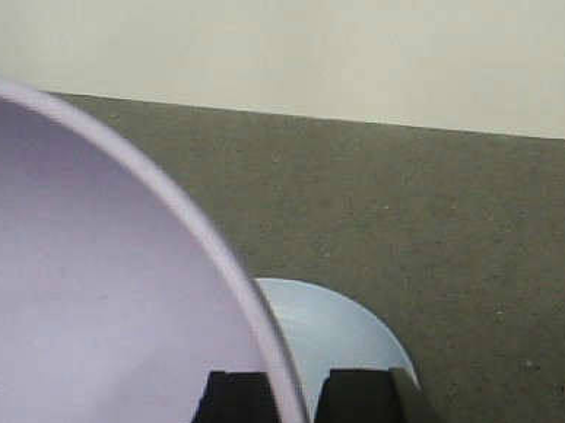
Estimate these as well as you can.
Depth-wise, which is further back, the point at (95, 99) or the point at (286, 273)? The point at (95, 99).
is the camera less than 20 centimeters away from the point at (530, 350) No.
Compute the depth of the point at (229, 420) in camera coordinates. 9.8 centimeters.
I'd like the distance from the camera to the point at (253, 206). 65.8 centimeters.
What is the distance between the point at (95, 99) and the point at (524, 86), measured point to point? 46.7 centimeters.
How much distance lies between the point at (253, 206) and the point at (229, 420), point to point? 56.1 centimeters.
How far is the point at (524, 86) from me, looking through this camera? 68.9 centimeters.
